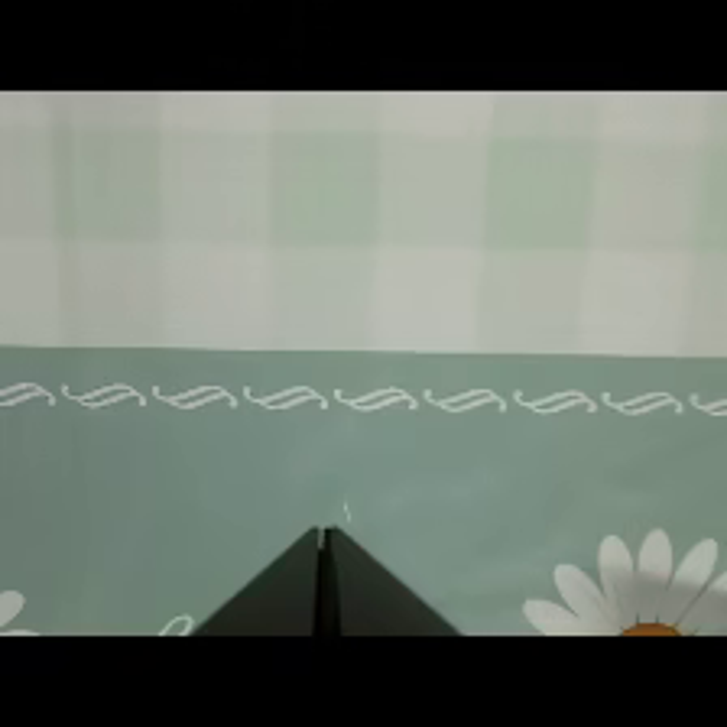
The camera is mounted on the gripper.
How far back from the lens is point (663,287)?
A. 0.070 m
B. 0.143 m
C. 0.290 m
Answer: C. 0.290 m
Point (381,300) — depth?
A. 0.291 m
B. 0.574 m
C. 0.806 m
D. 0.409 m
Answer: A. 0.291 m
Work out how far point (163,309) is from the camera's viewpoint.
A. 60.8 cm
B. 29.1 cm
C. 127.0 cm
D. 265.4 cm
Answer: B. 29.1 cm
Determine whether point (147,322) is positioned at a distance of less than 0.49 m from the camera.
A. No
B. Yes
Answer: B. Yes
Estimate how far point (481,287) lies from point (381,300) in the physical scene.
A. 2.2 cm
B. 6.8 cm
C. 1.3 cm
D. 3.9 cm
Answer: D. 3.9 cm
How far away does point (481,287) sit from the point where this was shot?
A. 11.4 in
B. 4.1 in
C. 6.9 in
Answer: A. 11.4 in
